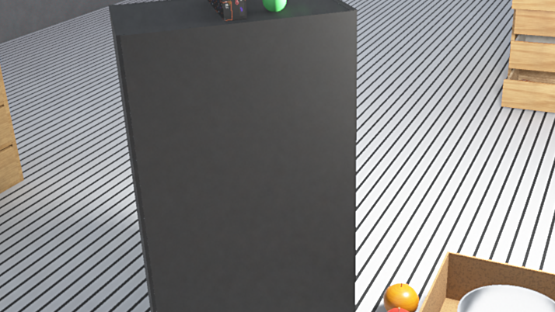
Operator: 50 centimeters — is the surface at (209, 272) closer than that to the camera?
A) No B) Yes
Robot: A) No
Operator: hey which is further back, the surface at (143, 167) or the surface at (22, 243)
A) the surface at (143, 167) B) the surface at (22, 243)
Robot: B) the surface at (22, 243)
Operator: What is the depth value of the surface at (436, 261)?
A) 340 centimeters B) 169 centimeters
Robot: B) 169 centimeters
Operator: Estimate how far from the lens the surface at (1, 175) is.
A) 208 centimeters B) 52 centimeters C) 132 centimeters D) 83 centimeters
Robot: A) 208 centimeters
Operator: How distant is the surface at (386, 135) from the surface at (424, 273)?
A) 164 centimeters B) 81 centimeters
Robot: B) 81 centimeters
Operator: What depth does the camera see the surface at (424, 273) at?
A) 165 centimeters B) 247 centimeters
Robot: A) 165 centimeters
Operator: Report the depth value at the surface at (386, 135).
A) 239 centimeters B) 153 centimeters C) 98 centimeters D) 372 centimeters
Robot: A) 239 centimeters
